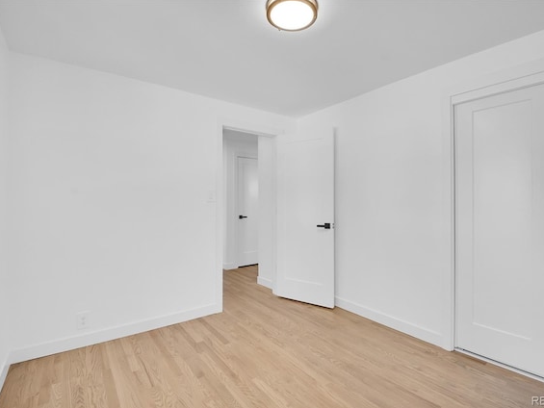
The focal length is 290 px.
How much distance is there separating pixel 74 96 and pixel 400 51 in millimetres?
2773

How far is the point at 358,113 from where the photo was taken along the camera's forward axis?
3209mm

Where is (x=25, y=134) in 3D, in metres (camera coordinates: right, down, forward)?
(-1.96, -0.56, 2.40)

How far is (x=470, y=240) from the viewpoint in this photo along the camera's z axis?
2313 mm

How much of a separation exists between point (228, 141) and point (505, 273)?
451 centimetres

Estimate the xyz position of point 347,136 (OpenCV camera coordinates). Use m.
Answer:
(0.89, -0.80, 3.34)

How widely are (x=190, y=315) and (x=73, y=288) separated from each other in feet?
3.61

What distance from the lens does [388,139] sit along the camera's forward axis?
2899 millimetres

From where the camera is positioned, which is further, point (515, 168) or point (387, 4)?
point (515, 168)

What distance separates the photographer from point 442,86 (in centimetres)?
246

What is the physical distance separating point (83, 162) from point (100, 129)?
33cm

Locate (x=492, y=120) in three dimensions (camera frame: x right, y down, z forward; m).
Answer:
(1.74, -0.66, 2.18)

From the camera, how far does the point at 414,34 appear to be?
2022mm

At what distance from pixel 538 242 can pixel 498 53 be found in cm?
145

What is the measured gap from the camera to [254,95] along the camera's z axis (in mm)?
3240

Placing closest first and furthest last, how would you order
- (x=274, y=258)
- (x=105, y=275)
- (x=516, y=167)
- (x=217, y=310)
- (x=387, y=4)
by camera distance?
(x=387, y=4), (x=516, y=167), (x=105, y=275), (x=217, y=310), (x=274, y=258)

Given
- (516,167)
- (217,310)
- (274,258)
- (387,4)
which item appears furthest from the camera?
(274,258)

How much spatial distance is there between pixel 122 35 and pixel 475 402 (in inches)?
134

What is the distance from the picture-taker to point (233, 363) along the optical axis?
2.25 m

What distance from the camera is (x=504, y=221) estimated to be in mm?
2129

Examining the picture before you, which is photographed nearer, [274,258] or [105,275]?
[105,275]

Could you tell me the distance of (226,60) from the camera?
246 centimetres

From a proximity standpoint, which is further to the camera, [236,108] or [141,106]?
[236,108]
